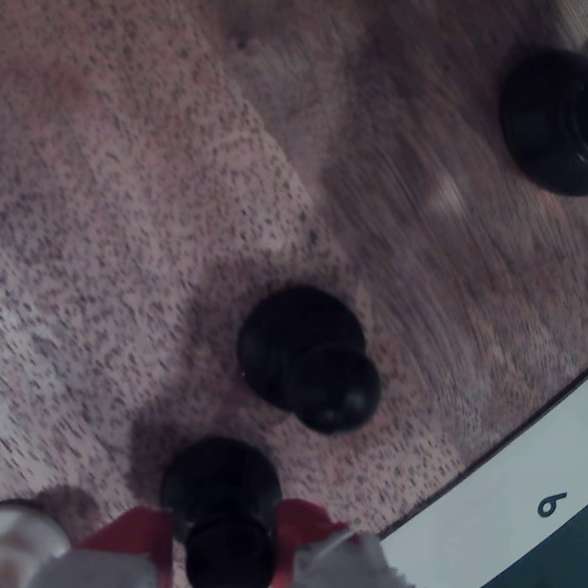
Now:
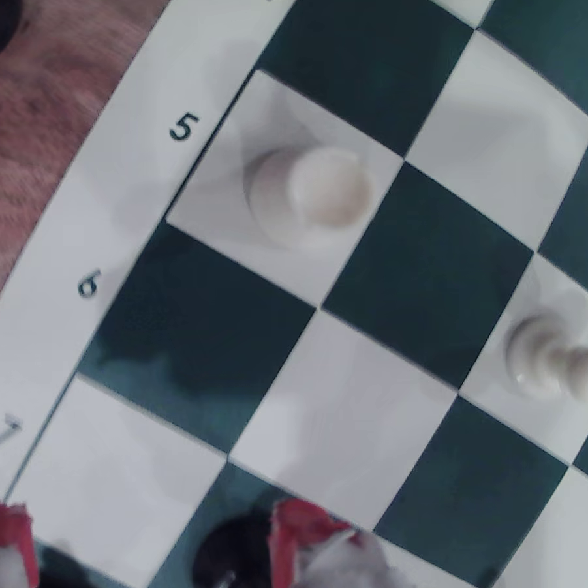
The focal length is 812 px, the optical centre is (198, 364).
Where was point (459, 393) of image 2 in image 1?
out of view
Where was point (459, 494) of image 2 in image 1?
out of view
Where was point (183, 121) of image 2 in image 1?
out of view
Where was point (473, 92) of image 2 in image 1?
out of view
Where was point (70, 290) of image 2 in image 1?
[532, 503]
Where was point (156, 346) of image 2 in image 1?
[565, 582]
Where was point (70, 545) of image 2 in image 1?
out of view
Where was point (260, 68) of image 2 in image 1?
out of view
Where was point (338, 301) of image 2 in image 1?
out of view
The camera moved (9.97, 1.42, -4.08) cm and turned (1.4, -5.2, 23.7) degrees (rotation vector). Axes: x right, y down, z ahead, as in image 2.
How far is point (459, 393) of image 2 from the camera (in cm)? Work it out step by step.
Match in image 1: out of view, so can't triangulate
Estimated depth ≈ 16.8 cm
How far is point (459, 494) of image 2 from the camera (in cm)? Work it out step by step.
Match in image 1: out of view, so can't triangulate
Estimated depth ≈ 17.3 cm
